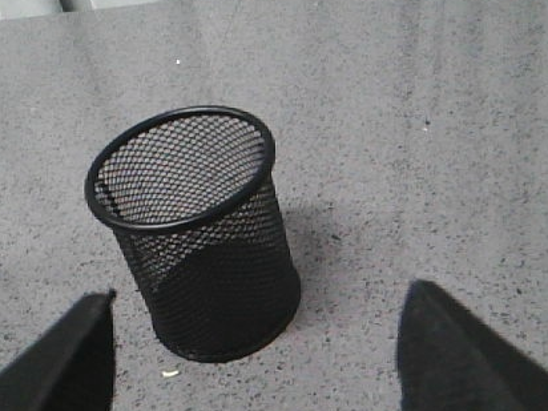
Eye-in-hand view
depth to the spot at x=482, y=53: 48.9 cm
depth to the spot at x=418, y=91: 46.7 cm
depth to the spot at x=108, y=45: 61.9 cm
depth to the spot at x=450, y=123: 43.3 cm
depth to the spot at x=495, y=79: 46.1 cm
